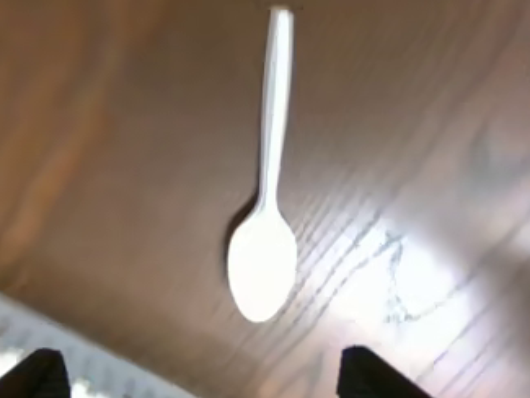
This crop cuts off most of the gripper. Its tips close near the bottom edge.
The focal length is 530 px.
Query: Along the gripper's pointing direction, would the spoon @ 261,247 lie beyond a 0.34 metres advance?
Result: No
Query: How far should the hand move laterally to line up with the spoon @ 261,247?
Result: About 3.7 centimetres to the right, I think.
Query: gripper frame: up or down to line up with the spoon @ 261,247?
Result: Move down.
